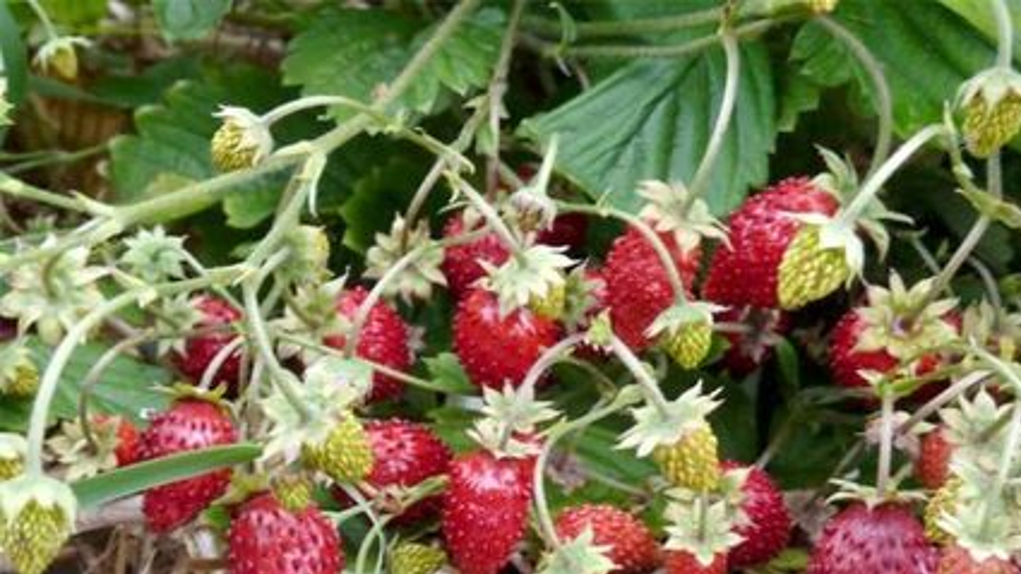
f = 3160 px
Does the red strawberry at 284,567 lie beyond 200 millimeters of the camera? Yes.
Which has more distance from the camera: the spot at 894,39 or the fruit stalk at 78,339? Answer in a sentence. The spot at 894,39 is the more distant one.
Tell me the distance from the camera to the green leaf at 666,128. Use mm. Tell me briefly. 453 millimeters.
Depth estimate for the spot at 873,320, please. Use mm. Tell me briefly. Depth: 407 millimeters.
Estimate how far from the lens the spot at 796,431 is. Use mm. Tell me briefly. Roughly 453 millimeters.
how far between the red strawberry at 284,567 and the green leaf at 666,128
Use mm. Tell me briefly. Just about 99 millimeters.
